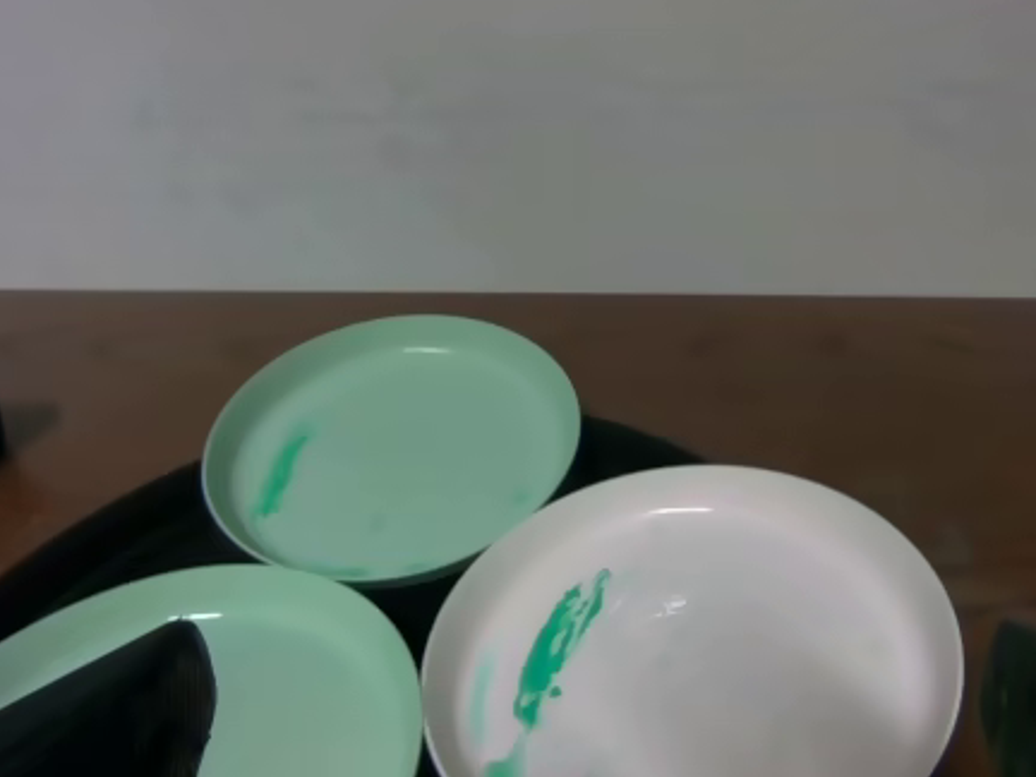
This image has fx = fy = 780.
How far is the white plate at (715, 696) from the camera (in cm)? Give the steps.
Real size ≈ 18.1 cm
Edges: (428, 652), (960, 652)
Apparent size = 960 − 428 = 532 px
Distance = focal length × real size / apparent size = 780 × 18.1 / 532 = 26.5 cm
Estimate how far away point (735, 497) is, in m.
0.334
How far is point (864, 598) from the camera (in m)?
0.288
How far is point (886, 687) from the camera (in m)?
0.259
